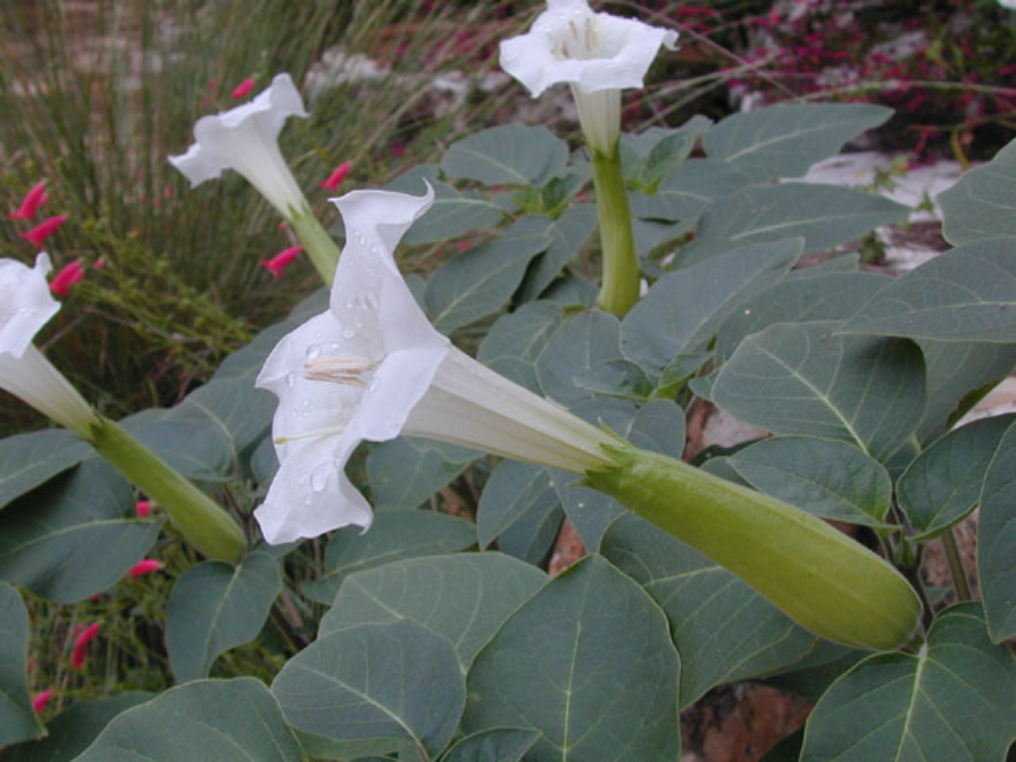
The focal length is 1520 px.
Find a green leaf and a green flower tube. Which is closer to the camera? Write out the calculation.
Green leaf: pixel (438, 597), depth: about 43.1 cm
Green flower tube: pixel (770, 550), depth: about 38.6 cm
Depths: 38.6 < 43.1
Closer to the camera: green flower tube
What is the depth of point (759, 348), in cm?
44.3
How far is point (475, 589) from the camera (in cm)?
42.8
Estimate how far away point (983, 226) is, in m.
0.448
